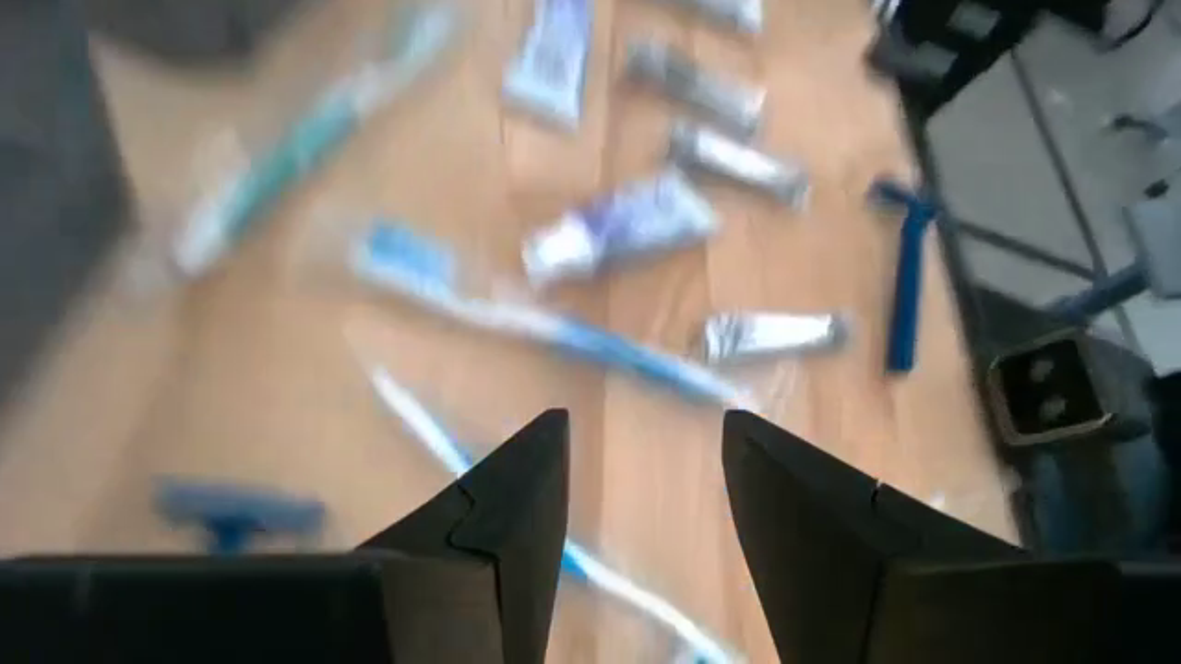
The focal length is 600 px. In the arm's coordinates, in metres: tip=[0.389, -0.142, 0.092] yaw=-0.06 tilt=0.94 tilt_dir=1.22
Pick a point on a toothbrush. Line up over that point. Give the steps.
Toothbrush: at (584, 569)
Where the gripper would land: (521, 544)
Error right in the image ~ 0.020 m
Error up in the image ~ -0.006 m
Image right, in the arm's axes = (cos(yaw), sin(yaw)) = (cos(-0.06), sin(-0.06)) = (0.998, -0.060)
Image up, in the arm's axes = (-sin(yaw), cos(yaw)) = (0.060, 0.998)
Move = error right * image right + error up * image up = 0.020 * (0.998, -0.060) + (-0.006) * (0.060, 0.998) = (0.020, -0.007) m
New position = tip + move = (0.389, -0.142) + (0.020, -0.007) = (0.409, -0.149) m
Distance to move = sqrt(0.020**2 + (-0.007)**2) = 0.021 m
Already lined up (within 0.02 m)? 0.021 >= 0.02, so no
